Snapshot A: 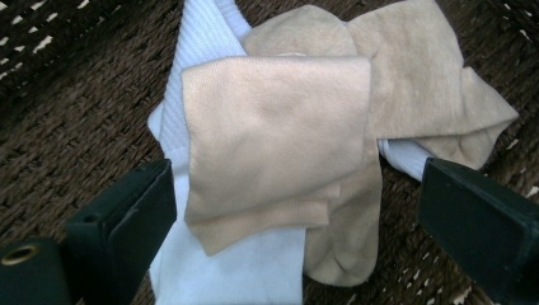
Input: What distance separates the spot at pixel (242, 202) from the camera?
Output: 5 inches
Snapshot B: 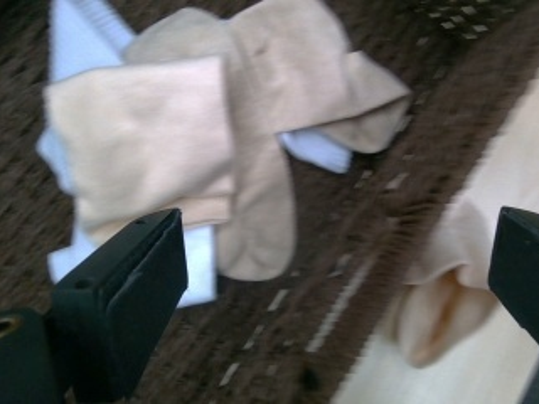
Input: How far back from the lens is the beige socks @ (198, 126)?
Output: 7 inches
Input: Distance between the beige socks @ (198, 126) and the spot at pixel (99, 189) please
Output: 2 inches
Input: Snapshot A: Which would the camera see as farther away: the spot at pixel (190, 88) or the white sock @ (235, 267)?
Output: The white sock @ (235, 267)
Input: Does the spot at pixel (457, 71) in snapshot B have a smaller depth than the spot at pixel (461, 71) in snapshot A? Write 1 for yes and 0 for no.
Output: 0
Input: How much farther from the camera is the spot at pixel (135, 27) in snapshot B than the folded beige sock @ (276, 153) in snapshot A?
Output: 5 inches
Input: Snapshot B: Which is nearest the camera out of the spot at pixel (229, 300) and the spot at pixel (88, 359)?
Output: The spot at pixel (88, 359)
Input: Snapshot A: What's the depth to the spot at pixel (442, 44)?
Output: 6 inches
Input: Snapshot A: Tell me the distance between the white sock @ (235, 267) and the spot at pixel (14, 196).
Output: 5 inches
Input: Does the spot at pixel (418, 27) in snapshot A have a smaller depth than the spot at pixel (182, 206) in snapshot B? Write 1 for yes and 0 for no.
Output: 1
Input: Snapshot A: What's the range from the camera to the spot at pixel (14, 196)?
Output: 6 inches
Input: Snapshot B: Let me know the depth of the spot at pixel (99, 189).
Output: 7 inches
